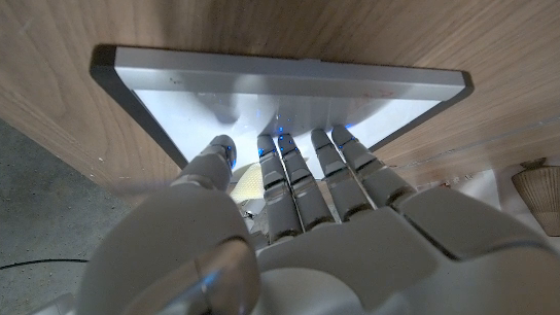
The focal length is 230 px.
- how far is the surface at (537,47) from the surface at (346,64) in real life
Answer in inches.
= 4.8
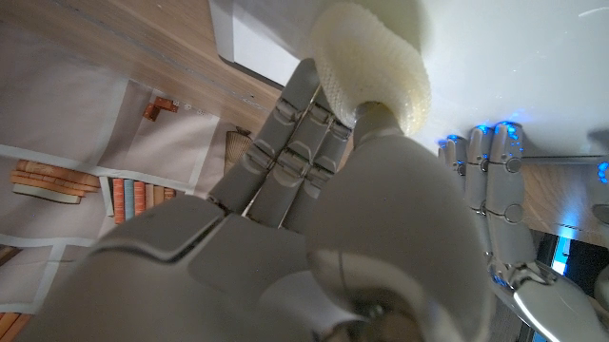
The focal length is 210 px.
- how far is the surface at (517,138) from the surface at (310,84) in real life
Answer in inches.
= 6.2
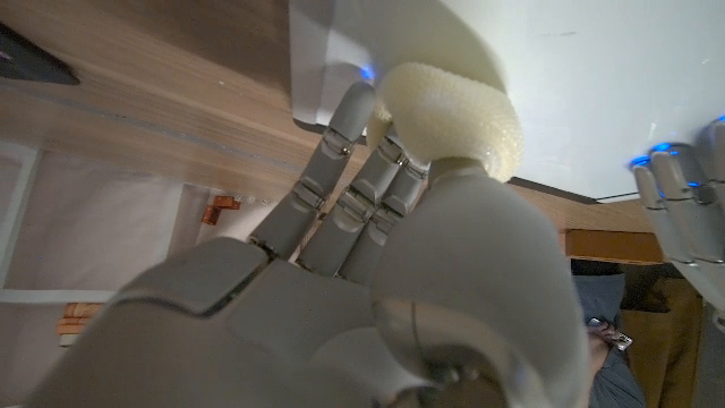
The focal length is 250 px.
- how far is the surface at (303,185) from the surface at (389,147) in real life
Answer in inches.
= 1.6
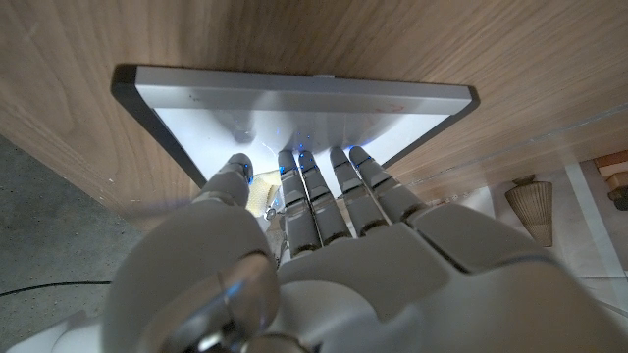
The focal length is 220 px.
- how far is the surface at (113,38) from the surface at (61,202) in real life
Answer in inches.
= 44.0
